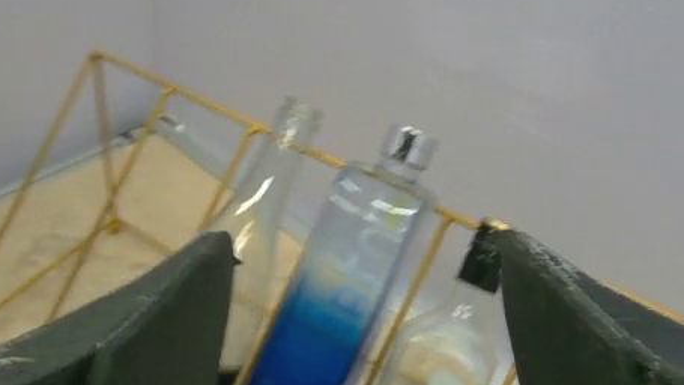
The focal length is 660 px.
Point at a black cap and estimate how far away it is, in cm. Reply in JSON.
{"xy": [480, 266], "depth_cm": 43.4}
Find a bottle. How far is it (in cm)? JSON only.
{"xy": [379, 203], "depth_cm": 42.7}
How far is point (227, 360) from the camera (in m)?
0.457
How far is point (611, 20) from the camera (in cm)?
44.7
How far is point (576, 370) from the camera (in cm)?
8.9
